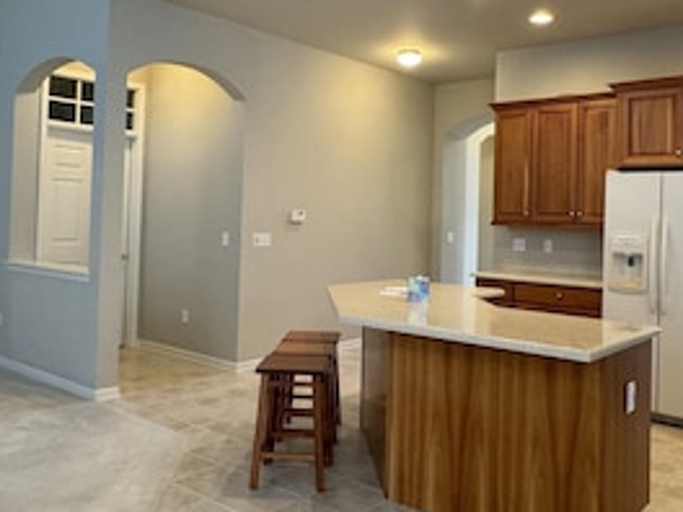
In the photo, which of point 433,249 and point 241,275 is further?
point 433,249

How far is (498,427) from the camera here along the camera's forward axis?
2871 millimetres

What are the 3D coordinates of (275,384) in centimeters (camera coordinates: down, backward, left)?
(63, -350, 33)

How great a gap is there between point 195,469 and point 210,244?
267 centimetres

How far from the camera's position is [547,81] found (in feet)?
18.5

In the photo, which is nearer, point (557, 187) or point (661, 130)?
point (661, 130)

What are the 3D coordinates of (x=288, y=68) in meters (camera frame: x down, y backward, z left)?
(-1.69, -5.94, 0.46)

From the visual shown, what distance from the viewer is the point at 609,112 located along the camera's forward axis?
514 cm

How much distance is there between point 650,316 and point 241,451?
2.76 m

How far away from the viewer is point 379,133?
22.8 ft

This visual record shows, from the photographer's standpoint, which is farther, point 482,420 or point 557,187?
point 557,187

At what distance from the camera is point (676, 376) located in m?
4.45

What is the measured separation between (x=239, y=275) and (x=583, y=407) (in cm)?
360

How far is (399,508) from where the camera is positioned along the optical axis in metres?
3.24

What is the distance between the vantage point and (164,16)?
16.4ft

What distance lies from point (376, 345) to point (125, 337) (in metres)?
4.00

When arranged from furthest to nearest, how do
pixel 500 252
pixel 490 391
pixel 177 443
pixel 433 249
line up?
1. pixel 433 249
2. pixel 500 252
3. pixel 177 443
4. pixel 490 391

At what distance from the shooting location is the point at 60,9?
517 centimetres

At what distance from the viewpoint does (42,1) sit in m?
5.39

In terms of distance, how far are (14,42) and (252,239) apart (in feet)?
8.61

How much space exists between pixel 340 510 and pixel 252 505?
1.35ft

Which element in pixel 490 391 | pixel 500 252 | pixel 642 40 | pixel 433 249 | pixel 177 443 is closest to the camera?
pixel 490 391

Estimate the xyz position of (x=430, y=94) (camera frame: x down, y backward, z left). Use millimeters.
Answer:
(-1877, -7605, -1032)
